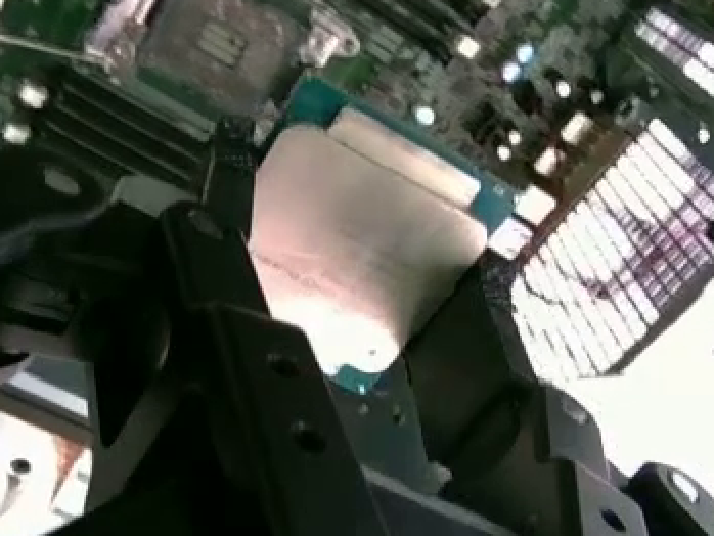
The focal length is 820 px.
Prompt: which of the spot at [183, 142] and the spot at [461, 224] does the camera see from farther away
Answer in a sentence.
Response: In terms of distance to the camera, between the spot at [183, 142] and the spot at [461, 224] the larger belongs to the spot at [183, 142].

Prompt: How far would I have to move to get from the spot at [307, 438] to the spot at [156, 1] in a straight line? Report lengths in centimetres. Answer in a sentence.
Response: The straight-line distance between the spot at [307, 438] and the spot at [156, 1] is 29.7 centimetres.

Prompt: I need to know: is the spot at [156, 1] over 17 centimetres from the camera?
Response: yep

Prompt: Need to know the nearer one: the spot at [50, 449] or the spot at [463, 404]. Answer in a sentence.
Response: Of the spot at [50, 449] and the spot at [463, 404], the one in front from the camera's view is the spot at [463, 404].

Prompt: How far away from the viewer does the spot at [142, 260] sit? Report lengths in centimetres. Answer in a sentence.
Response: The distance from the camera to the spot at [142, 260] is 10.5 centimetres.

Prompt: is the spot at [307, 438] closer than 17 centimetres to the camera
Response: yep

